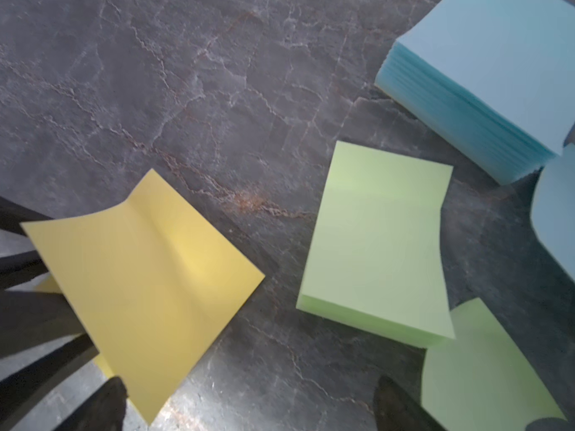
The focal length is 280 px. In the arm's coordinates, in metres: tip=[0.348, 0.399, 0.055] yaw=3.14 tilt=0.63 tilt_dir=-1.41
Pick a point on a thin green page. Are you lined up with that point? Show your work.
Thin green page: pixel (374, 285)
Going straight down, the gripper lands at: (258, 363)
Offset right in the picture ≈ 0.046 m
Offset up in the picture ≈ 0.035 m
Picture right, in the arm's axes = (cos(yaw), sin(yaw)) = (cos(3.14), sin(3.14)) = (-1.000, 0.002)
Picture up, in the arm's axes = (-sin(yaw), cos(yaw)) = (-0.002, -1.000)
Move = offset right × picture right + offset up × picture up = 0.046 × (-1.000, 0.002) + 0.035 × (-0.002, -1.000) = (-0.046, -0.035) m
New position = tip + move = (0.348, 0.399) + (-0.046, -0.035) = (0.302, 0.364) m
Distance to move = √((-0.046)² + (-0.035)²) = 0.058 m
Lined up (within 0.02 m)? 0.058 ≥ 0.02, so no
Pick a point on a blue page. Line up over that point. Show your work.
Blue page: pixel (517, 46)
Going straight down, the gripper lands at: (258, 363)
Offset right in the picture ≈ 0.120 m
Offset up in the picture ≈ 0.135 m
Picture right, in the arm's axes = (cos(yaw), sin(yaw)) = (cos(3.14), sin(3.14)) = (-1.000, 0.002)
Picture up, in the arm's axes = (-sin(yaw), cos(yaw)) = (-0.002, -1.000)
Move = offset right × picture right + offset up × picture up = 0.120 × (-1.000, 0.002) + 0.135 × (-0.002, -1.000) = (-0.120, -0.135) m
New position = tip + move = (0.348, 0.399) + (-0.120, -0.135) = (0.228, 0.264) m
Distance to move = √((-0.120)² + (-0.135)²) = 0.181 m
Lined up already (within 0.02 m)? 0.181 ≥ 0.02, so no
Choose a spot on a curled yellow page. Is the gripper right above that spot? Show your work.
Curled yellow page: pixel (178, 272)
Going straight down, the gripper lands at: (258, 363)
Offset right in the picture ≈ -0.039 m
Offset up in the picture ≈ 0.040 m
Picture right, in the arm's axes = (cos(yaw), sin(yaw)) = (cos(3.14), sin(3.14)) = (-1.000, 0.002)
Picture up, in the arm's axes = (-sin(yaw), cos(yaw)) = (-0.002, -1.000)
Move = offset right × picture right + offset up × picture up = -0.039 × (-1.000, 0.002) + 0.040 × (-0.002, -1.000) = (0.039, -0.040) m
New position = tip + move = (0.348, 0.399) + (0.039, -0.040) = (0.387, 0.359) m
Distance to move = √(0.039² + (-0.040)²) = 0.056 m
Lined up (within 0.02 m)? 0.056 ≥ 0.02, so no
